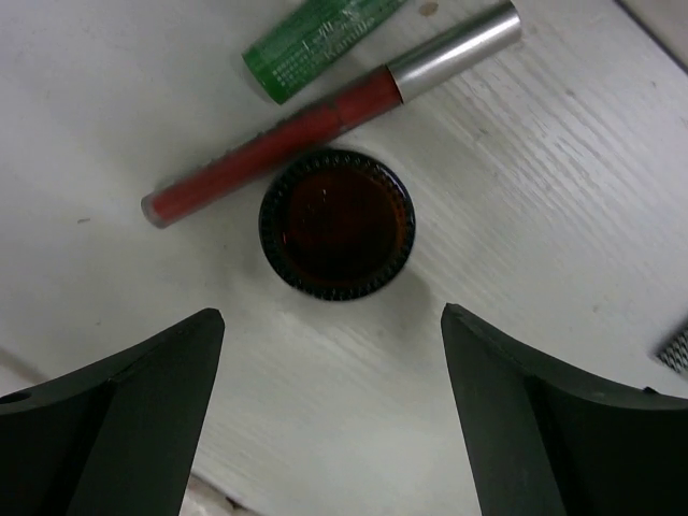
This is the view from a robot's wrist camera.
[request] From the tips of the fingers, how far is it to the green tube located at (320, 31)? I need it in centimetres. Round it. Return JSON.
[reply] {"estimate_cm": 9}
